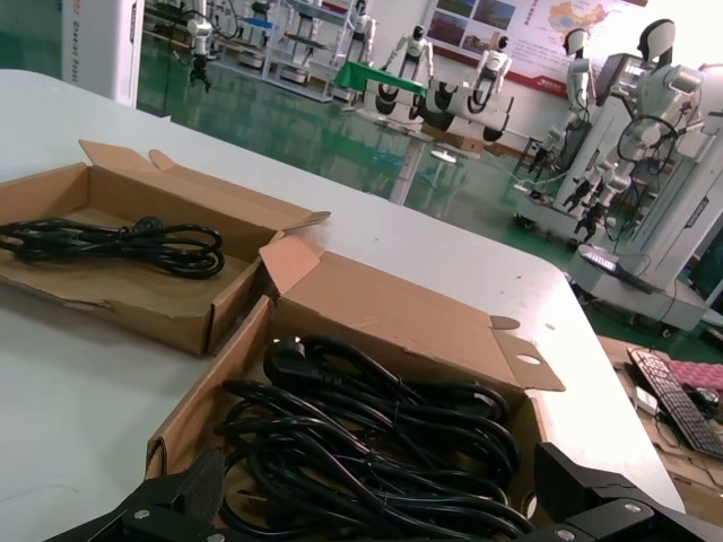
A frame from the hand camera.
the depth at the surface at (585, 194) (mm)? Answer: Looks like 2211 millimetres.
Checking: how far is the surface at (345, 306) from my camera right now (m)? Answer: Roughly 0.419 metres from the viewpoint.
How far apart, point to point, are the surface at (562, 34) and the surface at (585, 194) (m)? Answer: Roughly 2.923 metres in a straight line.
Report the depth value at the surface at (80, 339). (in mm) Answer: 343 millimetres.
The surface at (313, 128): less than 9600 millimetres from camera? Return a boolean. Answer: true
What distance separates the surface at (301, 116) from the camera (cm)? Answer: 425.1 centimetres or so.
